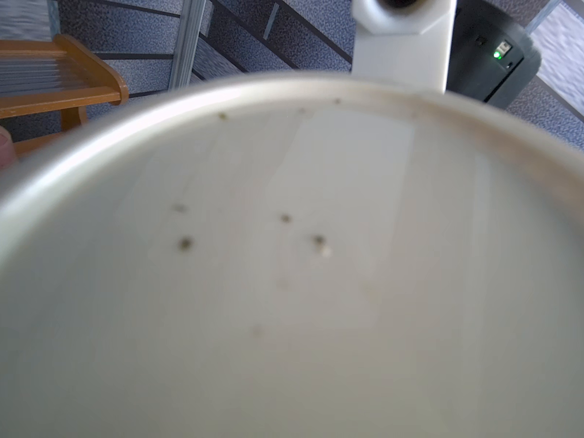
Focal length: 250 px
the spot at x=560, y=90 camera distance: 0.440 m
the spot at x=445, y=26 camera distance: 0.092 m
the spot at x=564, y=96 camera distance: 0.441 m
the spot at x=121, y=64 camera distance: 0.576 m
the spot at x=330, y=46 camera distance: 0.549 m
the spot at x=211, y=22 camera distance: 0.630 m
